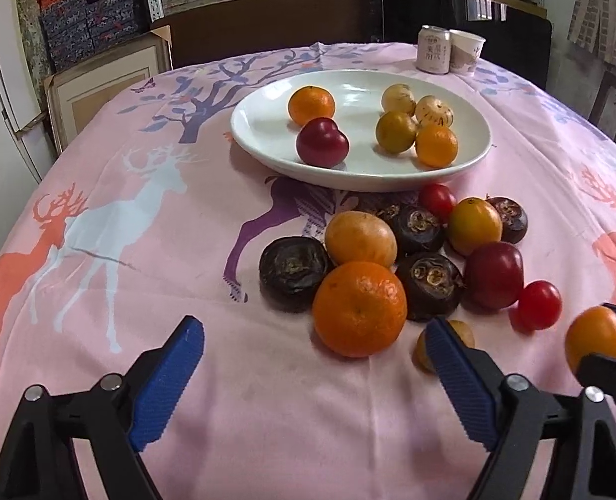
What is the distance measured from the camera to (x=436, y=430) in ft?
0.381

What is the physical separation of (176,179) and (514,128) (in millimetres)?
403

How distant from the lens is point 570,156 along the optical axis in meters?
0.263

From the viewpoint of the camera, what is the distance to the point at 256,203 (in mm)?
231

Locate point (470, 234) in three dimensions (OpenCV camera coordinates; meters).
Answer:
(0.098, -0.009, 0.167)

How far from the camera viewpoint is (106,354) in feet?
0.474

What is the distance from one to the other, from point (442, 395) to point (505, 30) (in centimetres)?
157.5

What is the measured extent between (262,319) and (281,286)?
0.074 feet

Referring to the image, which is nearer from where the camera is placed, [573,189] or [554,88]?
[573,189]

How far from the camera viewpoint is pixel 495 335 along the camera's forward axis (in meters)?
0.145

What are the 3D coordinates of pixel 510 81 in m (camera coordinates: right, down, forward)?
(0.396, -0.327, 0.434)

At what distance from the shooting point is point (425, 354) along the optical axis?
136 millimetres

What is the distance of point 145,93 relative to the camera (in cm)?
48.2

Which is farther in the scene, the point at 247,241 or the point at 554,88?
the point at 554,88

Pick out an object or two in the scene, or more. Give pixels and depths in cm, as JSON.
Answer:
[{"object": "white plate", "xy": [258, 124], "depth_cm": 28.9}, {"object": "pink deer-print tablecloth", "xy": [120, 230], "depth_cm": 21.6}, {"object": "can", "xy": [433, 49], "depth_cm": 43.0}, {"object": "paper cup", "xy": [465, 52], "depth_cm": 42.4}]

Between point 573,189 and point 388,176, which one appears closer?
point 388,176

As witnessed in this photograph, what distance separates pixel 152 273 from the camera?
0.188 meters

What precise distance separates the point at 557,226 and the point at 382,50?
55.4 centimetres
